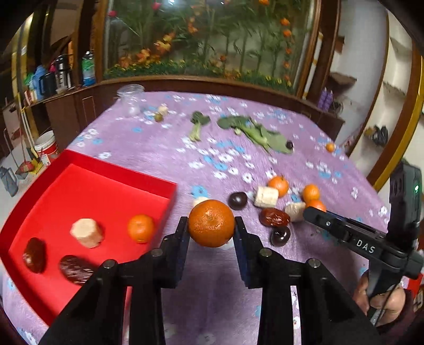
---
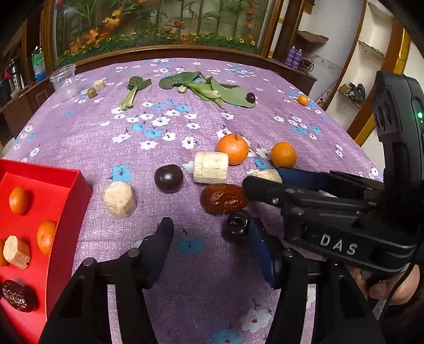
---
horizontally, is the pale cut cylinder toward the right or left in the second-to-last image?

Left.

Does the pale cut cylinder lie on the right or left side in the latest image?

Left.

